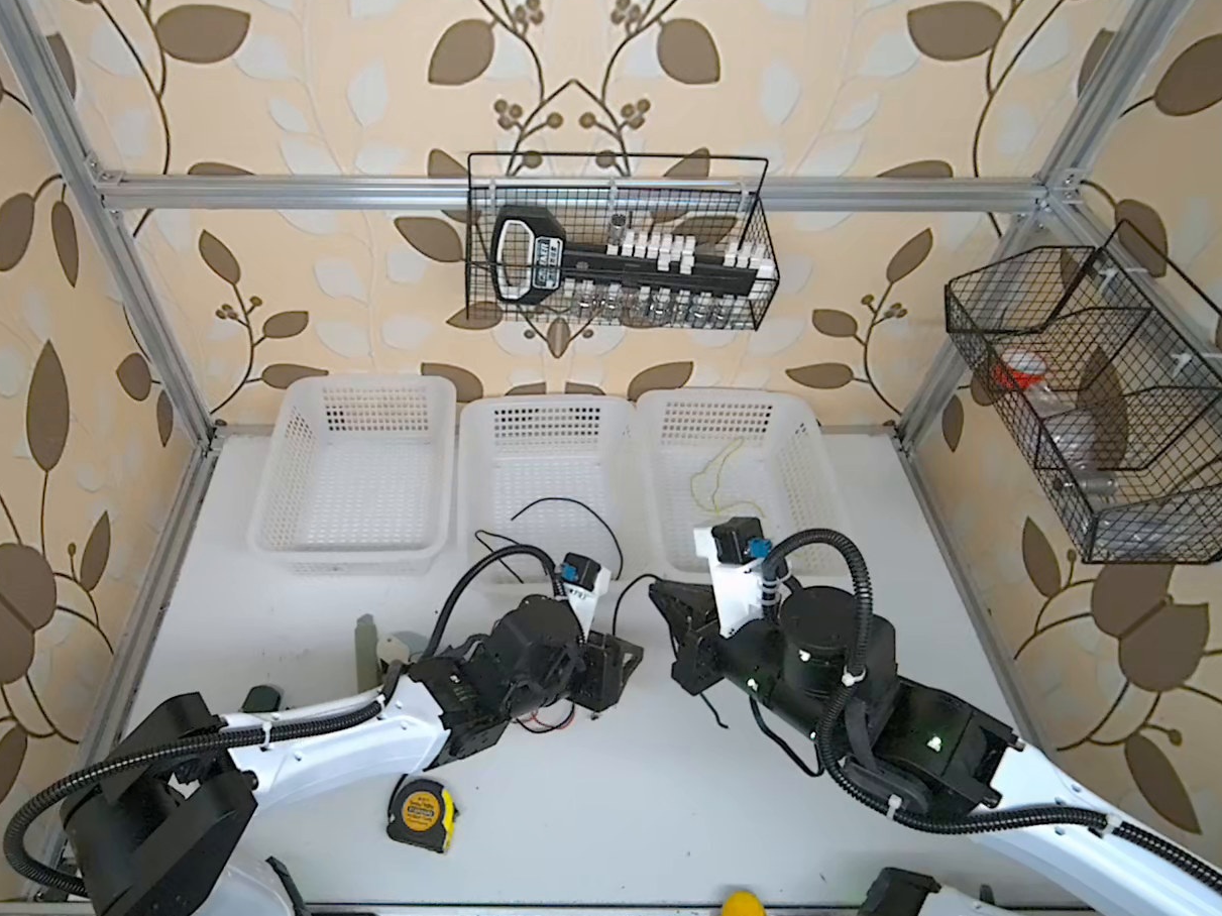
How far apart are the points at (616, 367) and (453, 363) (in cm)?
25.4
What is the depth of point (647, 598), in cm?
68.8
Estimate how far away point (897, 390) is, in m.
1.20
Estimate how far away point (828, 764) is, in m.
0.51
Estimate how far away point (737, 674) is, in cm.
58.2
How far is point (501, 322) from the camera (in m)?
1.11
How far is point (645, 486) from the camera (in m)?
1.02
